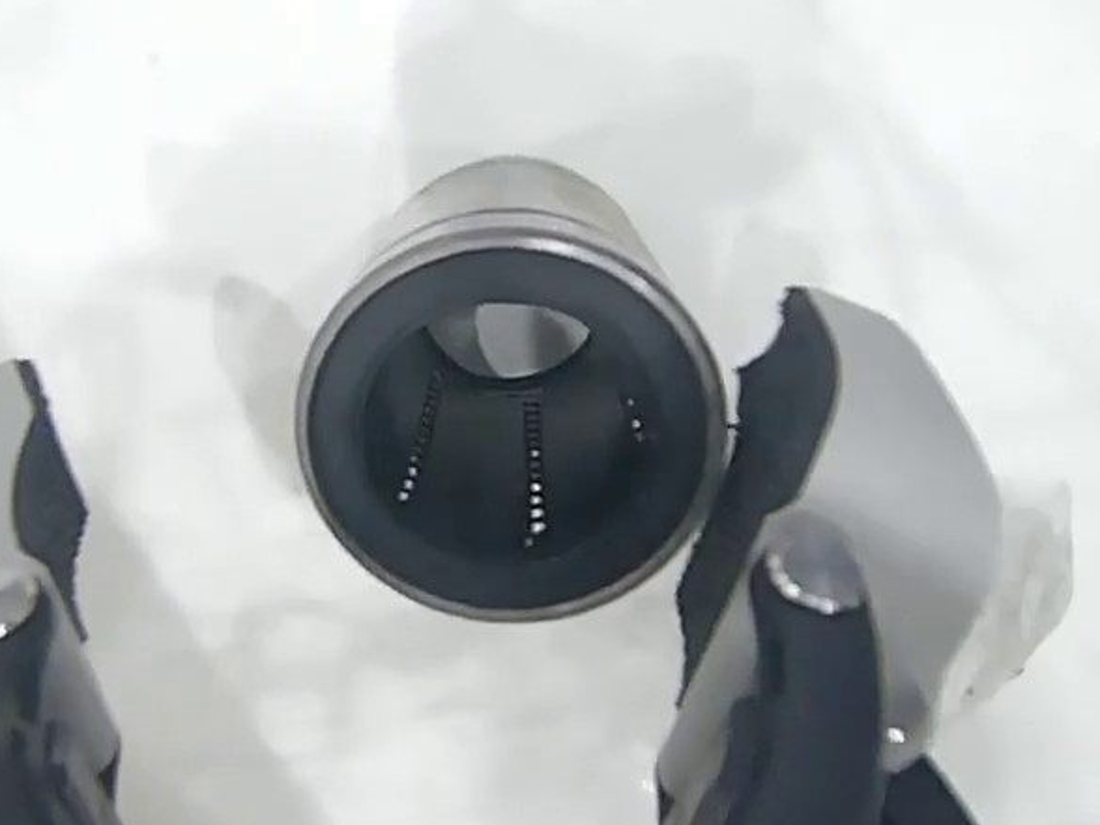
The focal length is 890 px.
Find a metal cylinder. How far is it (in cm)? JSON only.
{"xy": [521, 270], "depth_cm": 9.4}
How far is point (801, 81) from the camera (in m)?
0.152
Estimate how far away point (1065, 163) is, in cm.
15.0
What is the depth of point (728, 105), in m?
0.155
